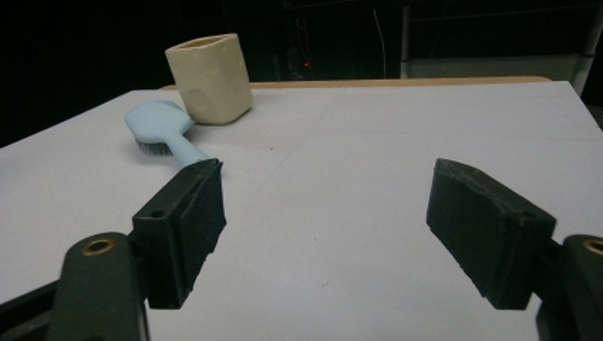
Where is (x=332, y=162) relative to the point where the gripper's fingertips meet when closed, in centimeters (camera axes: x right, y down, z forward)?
(2.2, -1.4, 19.5)

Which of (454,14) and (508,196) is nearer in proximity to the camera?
(508,196)

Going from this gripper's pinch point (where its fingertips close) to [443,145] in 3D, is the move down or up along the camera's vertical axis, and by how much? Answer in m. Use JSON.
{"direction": "up", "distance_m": 0.031}

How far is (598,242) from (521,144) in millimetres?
261

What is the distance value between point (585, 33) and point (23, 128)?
6.296 ft

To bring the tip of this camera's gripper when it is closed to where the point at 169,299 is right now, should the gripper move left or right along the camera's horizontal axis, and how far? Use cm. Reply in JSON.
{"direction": "left", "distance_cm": 3.9}

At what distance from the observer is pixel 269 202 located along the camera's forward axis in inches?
10.56

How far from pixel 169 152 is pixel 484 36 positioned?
5.042 ft

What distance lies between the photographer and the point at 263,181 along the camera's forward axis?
0.975 feet

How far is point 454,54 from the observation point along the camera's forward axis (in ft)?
4.905

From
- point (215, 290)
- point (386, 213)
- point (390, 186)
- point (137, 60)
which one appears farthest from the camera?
point (137, 60)

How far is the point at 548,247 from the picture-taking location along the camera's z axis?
0.224ft

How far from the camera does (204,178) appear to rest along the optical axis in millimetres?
87

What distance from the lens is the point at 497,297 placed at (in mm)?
74

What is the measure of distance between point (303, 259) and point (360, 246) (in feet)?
0.130

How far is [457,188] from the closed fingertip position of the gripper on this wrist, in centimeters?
4.4

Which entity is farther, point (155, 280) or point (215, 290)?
point (215, 290)

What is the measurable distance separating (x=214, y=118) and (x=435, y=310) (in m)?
0.358

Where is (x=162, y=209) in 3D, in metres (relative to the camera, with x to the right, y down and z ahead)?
(-0.031, 0.009, 0.070)

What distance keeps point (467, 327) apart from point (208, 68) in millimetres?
371

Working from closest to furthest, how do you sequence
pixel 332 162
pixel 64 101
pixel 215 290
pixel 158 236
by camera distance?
pixel 158 236 → pixel 215 290 → pixel 332 162 → pixel 64 101

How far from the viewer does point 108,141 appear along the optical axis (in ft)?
1.488

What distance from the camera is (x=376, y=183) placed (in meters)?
0.266

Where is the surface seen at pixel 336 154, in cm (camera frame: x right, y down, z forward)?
(3.6, -1.7, 31.9)

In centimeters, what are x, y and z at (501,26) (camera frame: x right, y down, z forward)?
(87.8, -63.2, 134.4)

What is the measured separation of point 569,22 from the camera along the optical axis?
4.015ft

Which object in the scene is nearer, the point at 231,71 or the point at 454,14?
the point at 231,71
